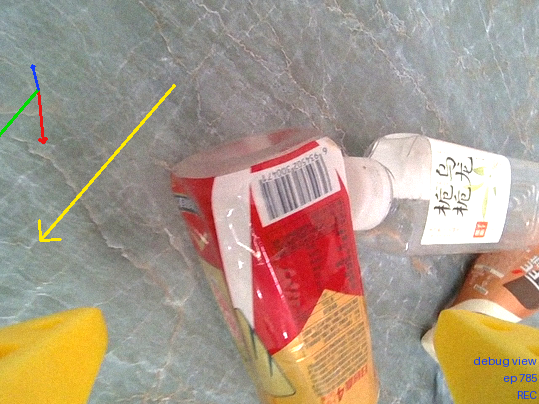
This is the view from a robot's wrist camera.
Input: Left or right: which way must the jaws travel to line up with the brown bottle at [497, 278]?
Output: Right
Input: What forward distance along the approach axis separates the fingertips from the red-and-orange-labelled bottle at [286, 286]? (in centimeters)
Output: 2.6 cm
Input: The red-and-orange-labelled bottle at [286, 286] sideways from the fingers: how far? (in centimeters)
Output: 0.6 cm right
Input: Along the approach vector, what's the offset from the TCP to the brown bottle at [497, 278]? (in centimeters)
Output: 14.6 cm
